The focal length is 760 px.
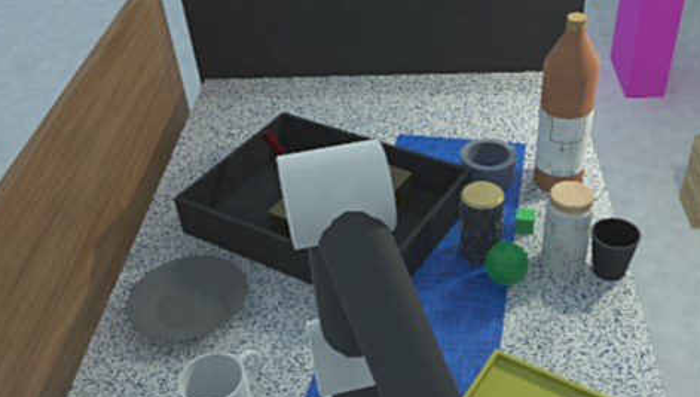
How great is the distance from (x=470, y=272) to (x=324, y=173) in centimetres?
55.5

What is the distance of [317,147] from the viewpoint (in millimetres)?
1457

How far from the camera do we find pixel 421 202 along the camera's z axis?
133.1cm

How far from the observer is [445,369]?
674 mm

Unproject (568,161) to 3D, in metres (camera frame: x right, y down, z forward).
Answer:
(0.371, -0.064, 1.279)

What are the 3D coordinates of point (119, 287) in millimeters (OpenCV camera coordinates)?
(-365, 142, 1228)

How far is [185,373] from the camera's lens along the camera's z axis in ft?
3.23

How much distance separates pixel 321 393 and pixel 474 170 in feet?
1.98

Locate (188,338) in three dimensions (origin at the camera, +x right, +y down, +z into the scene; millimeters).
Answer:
(-232, 200, 1098)

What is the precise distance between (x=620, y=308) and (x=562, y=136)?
0.31 m

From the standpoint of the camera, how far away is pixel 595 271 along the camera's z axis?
115.5 cm

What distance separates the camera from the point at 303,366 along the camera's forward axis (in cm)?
106.7

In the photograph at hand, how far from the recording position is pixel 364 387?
872 millimetres

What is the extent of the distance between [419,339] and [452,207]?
0.60 metres

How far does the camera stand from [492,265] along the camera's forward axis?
112.8 centimetres

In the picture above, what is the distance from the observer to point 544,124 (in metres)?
1.26

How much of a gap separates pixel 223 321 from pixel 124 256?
0.38 meters
